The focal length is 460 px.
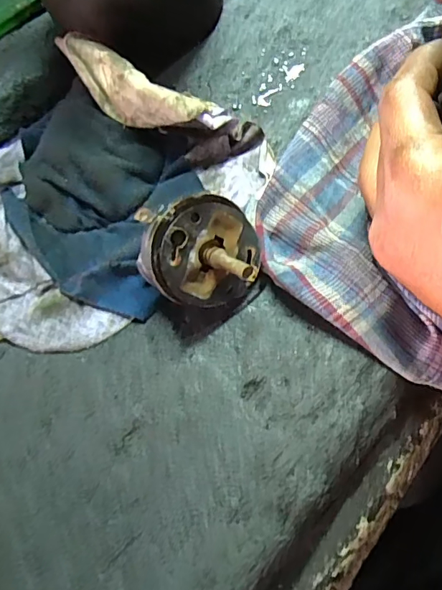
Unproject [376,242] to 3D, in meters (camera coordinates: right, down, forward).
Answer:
(0.058, -0.020, 0.155)

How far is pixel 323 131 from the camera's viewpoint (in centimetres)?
22.3

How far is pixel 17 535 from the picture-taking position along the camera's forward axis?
208 mm

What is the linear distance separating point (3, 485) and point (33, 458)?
12mm

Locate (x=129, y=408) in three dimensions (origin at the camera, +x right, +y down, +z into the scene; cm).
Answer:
(-3.1, 4.2, 21.5)

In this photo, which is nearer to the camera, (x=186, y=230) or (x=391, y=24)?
(x=186, y=230)

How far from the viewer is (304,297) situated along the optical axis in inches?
7.65

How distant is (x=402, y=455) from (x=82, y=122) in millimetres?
220

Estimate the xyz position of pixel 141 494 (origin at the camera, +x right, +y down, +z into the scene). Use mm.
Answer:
(-23, 70, 200)

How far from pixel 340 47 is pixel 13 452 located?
0.906 ft

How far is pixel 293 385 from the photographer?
0.643 feet

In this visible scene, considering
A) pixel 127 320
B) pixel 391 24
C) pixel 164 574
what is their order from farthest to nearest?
pixel 391 24 > pixel 127 320 > pixel 164 574

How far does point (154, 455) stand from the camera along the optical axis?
0.204 meters

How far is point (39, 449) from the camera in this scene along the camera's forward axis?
0.720 ft

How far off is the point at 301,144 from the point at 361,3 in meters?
0.150

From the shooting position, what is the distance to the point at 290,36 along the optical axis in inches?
11.10

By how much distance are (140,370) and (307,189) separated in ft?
0.364

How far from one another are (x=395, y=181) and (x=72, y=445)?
16.5 cm

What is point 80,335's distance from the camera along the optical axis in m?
0.232

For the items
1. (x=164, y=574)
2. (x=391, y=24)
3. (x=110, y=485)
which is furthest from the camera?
(x=391, y=24)

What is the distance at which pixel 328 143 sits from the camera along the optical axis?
8.80 inches

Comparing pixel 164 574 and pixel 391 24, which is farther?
pixel 391 24
